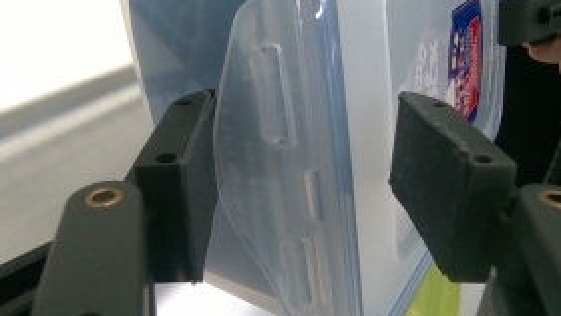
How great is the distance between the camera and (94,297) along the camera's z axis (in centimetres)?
5.5

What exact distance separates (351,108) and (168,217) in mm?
58

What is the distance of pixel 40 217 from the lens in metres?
0.335

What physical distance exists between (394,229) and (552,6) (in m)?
0.139

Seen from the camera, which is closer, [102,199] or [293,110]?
[102,199]

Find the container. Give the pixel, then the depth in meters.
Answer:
[355, 48], 0.115 meters

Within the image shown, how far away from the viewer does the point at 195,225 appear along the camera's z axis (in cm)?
8.7

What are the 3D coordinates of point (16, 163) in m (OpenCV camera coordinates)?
(-0.218, 0.005, 0.356)

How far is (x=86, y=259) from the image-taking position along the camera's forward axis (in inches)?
2.41

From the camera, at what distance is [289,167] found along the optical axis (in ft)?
0.380

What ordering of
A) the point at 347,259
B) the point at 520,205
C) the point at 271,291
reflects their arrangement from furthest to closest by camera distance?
the point at 271,291 > the point at 347,259 > the point at 520,205

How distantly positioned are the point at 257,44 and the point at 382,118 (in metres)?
0.056

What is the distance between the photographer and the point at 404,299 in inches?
7.17

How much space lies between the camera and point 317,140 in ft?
0.350

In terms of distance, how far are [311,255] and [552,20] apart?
17.3cm

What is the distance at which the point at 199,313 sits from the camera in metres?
0.345

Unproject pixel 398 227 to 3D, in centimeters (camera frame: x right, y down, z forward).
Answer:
(4.5, 2.7, 16.7)

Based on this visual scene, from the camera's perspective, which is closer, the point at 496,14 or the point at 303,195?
the point at 303,195
